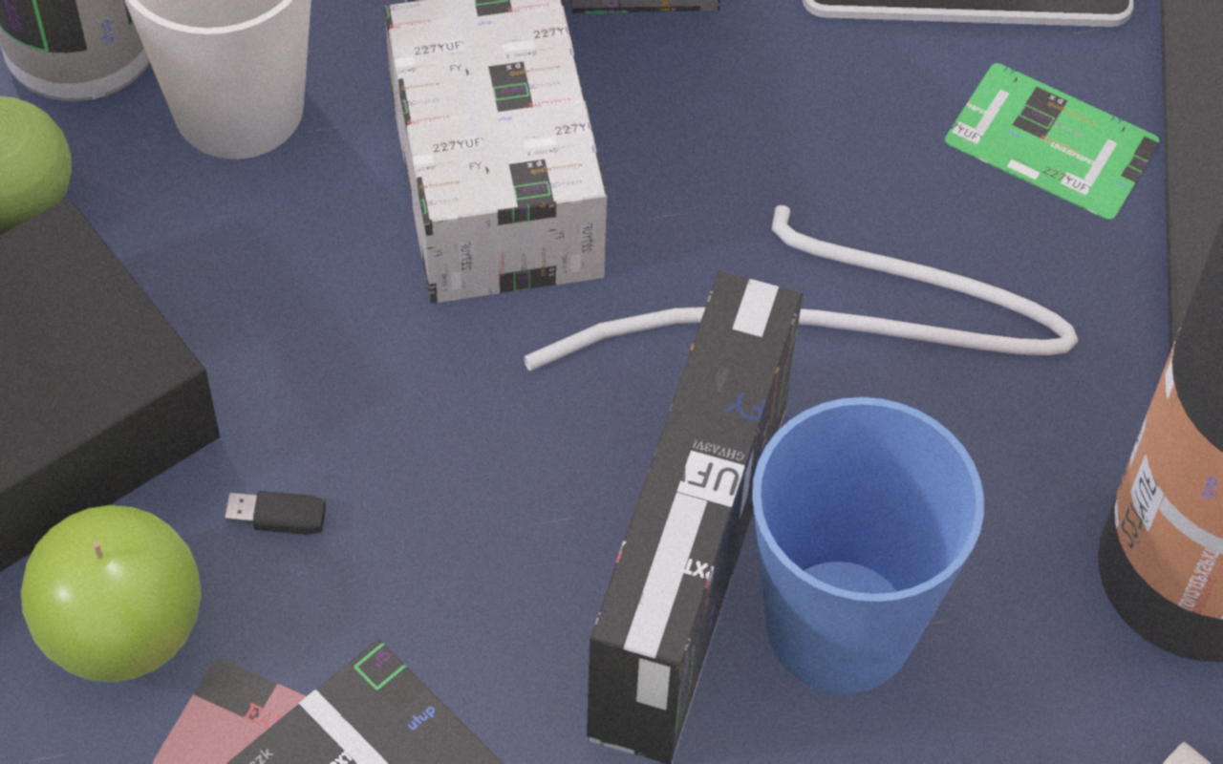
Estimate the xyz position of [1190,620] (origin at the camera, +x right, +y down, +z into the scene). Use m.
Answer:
(0.233, 0.096, 1.073)

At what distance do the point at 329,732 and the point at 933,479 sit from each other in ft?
0.958

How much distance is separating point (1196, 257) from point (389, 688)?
0.484 metres

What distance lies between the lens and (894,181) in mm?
1221

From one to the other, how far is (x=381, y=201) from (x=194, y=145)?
9.1 centimetres

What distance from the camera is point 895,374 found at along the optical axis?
3.831ft

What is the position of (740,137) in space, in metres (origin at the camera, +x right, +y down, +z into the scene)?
(0.060, -0.113, 1.232)

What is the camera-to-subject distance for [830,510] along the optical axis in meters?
1.085

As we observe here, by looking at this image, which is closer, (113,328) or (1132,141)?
(113,328)

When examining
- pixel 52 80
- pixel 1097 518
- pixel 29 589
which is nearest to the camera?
pixel 29 589

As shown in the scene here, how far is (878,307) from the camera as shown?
118.5cm

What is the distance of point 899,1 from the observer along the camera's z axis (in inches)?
49.78

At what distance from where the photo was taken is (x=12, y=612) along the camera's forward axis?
1.100 metres

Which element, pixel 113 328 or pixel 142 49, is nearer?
pixel 113 328

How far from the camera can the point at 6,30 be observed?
47.16 inches

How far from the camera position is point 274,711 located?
1079 mm

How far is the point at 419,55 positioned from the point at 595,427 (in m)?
0.181

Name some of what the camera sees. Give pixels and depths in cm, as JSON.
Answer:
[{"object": "plug", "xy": [277, 512], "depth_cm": 111.5}]
